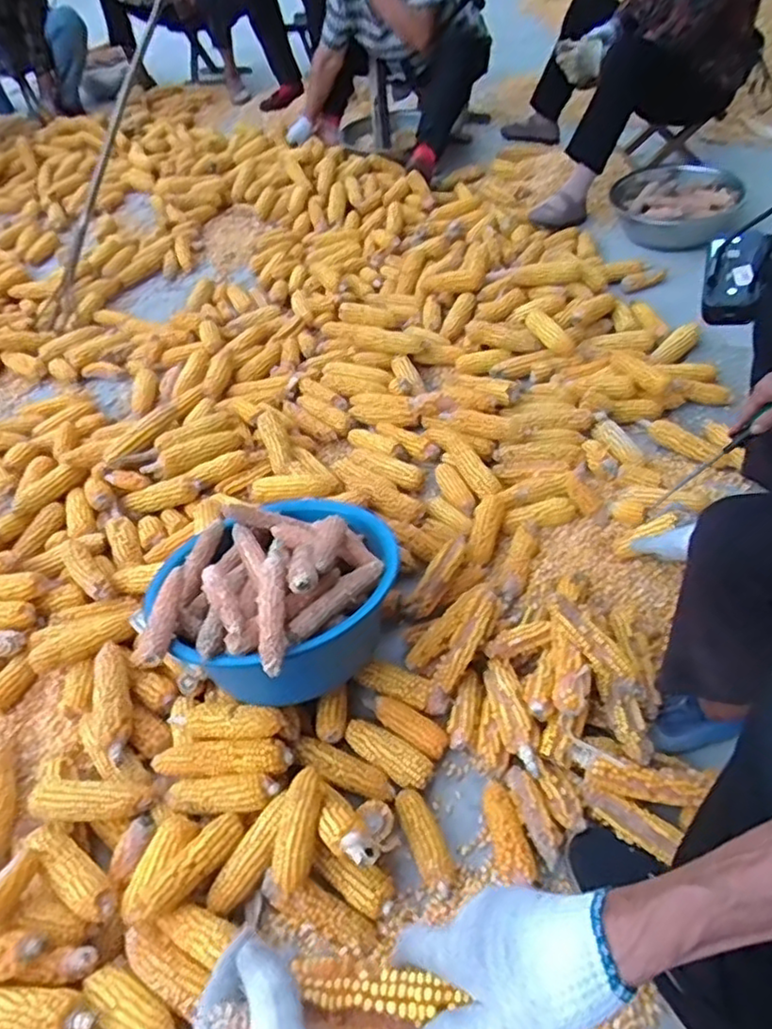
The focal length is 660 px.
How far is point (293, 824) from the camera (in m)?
0.781
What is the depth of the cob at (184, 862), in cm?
78.1
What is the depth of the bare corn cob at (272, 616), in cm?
80.0
